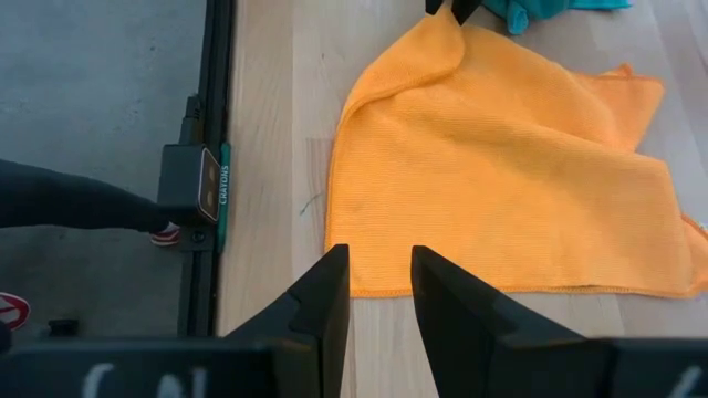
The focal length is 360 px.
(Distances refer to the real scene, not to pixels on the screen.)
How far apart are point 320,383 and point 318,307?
0.015 meters

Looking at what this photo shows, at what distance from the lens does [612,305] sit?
313mm

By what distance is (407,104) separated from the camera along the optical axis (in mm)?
326

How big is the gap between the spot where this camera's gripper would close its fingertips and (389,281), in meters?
0.182

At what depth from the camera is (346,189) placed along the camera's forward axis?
0.298 m

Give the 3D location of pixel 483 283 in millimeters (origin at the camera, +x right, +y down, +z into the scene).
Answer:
(28, 18, 78)

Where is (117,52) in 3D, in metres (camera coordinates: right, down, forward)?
(-0.778, -0.482, 1.171)

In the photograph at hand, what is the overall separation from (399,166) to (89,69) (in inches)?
50.21

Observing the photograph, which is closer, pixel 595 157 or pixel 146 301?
pixel 595 157

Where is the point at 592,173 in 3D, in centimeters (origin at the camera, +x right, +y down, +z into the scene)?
(22.7, -2.5, 34.1)

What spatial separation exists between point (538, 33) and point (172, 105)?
110.1 cm

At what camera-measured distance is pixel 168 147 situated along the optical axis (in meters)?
0.228

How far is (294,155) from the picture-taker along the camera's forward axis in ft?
0.988

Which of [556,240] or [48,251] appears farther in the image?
[48,251]

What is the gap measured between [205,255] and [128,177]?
98.9 cm

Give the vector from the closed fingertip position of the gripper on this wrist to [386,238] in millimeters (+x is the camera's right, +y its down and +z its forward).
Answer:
(15, 13, 185)

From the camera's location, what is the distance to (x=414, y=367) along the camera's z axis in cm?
27.1

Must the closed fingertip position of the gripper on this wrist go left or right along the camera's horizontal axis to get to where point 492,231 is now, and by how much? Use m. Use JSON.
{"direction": "right", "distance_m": 0.110}

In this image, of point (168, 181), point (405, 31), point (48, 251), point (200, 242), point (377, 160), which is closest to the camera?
point (168, 181)

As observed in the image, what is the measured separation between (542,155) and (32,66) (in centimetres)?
146.2

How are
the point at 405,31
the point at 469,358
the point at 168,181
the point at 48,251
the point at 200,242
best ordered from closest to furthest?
the point at 469,358
the point at 168,181
the point at 200,242
the point at 405,31
the point at 48,251

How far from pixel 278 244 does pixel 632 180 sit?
33.9 centimetres

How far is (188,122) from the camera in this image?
248 millimetres

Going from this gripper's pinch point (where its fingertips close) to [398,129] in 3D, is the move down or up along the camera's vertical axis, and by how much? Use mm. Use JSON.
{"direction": "up", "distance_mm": 80}

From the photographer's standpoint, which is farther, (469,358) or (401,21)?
(401,21)

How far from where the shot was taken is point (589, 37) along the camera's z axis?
1.306 feet

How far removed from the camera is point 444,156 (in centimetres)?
32.4
